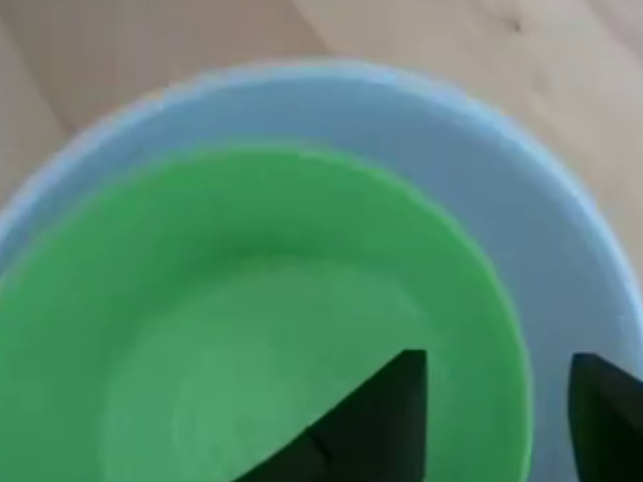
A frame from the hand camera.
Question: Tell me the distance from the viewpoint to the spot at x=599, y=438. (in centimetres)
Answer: It's about 8.4 cm away.

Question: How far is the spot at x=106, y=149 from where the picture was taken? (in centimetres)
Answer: The depth is 16.2 cm.

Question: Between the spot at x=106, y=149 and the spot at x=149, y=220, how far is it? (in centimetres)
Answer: Roughly 1.9 cm in a straight line.

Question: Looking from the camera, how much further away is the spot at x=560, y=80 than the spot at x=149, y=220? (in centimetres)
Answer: Approximately 6.8 cm.

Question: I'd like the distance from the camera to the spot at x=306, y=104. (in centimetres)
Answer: Roughly 16.1 cm.

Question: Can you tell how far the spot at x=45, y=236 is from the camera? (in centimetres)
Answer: 14.9 cm, roughly.

